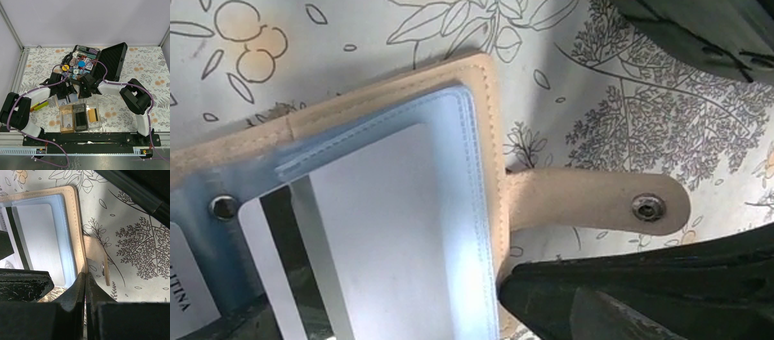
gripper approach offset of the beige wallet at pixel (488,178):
3.5 cm.
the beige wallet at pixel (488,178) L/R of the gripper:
Right.
